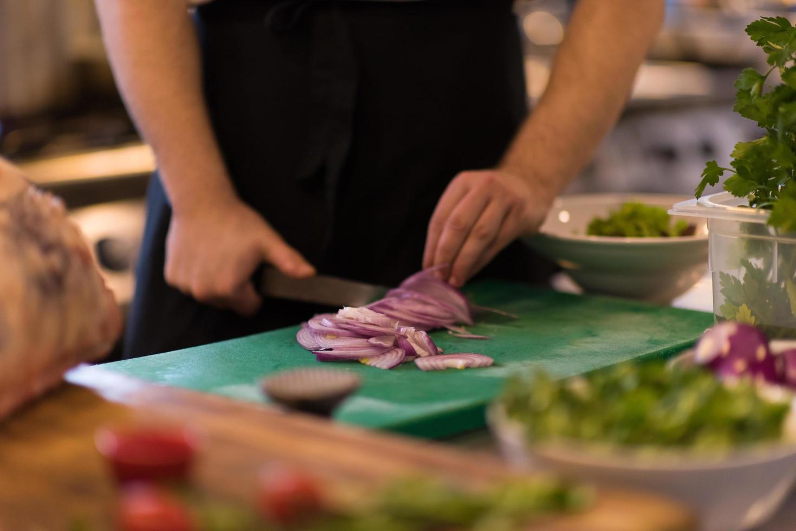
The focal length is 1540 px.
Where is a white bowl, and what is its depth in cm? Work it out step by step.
Pixel: (622, 254)
Edges: (541, 228), (706, 270)
Size in pixels = sqrt((706 - 541)^2 + (270 - 228)^2) = 170 px
Physical size: about 17.4 cm
Distance = focal length * physical size / size in pixels = 1540 * 17.4 / 170 = 157.6 cm
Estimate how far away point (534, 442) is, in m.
0.946
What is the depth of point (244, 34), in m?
1.597
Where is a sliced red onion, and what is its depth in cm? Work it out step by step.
Pixel: (453, 361)
Edges: (415, 363), (493, 360)
Size in pixels = sqrt((493 - 415)^2 + (363 - 360)^2) = 78 px
Physical size: about 6.5 cm
Distance = focal length * physical size / size in pixels = 1540 * 6.5 / 78 = 128.3 cm
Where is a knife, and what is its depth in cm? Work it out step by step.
Pixel: (317, 288)
Edges: (254, 282), (382, 296)
Size in pixels = sqrt((382 - 254)^2 + (296 - 282)^2) = 129 px
Physical size: about 12.6 cm
Distance = focal length * physical size / size in pixels = 1540 * 12.6 / 129 = 150.4 cm
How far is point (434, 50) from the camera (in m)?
1.603
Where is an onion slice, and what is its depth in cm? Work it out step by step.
Pixel: (349, 354)
Edges: (315, 356), (389, 349)
Size in pixels = sqrt((389 - 315)^2 + (356 - 349)^2) = 74 px
Physical size: about 6.3 cm
Distance = focal length * physical size / size in pixels = 1540 * 6.3 / 74 = 131.1 cm
